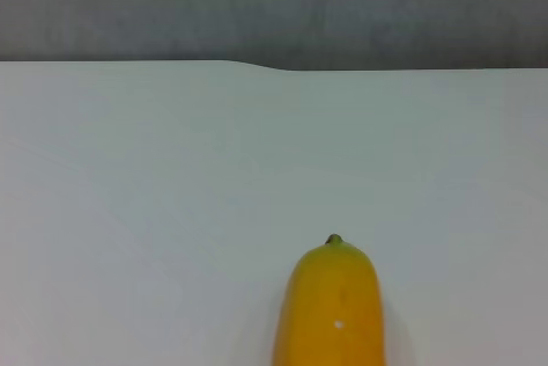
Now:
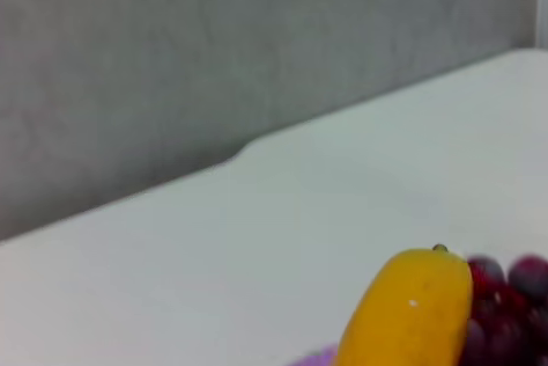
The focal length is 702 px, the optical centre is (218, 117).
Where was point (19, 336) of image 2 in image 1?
[468, 144]
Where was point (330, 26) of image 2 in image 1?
out of view
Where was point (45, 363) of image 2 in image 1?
[509, 173]
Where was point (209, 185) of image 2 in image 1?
out of view
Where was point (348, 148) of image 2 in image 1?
out of view
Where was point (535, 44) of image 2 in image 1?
out of view
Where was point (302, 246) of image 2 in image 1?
out of view
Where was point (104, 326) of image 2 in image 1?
out of view
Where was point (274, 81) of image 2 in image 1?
out of view
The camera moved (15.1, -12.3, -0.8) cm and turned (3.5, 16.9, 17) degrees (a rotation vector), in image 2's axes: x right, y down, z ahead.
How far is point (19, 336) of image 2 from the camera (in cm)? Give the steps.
In image 1: (468, 144)
Lens distortion: small
Corrected for the turn = (468, 144) rotated by (-3.5, -16.9, -17) degrees = (257, 143)
Shift in x = 257 - 19 = 238 px
Pixels from centre = 257 - 218 = 39 px
Depth = (focal length * move right - pixels from centre * move ahead) / shift = (702 * 15.1 - 39 * (-0.8)) / 238 = (10600.2 - (-31.2)) / 238 = 10631.4 / 238 = 44.7 cm
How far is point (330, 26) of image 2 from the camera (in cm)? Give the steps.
In image 1: out of view, so can't triangulate
Estimated depth: about 69.6 cm
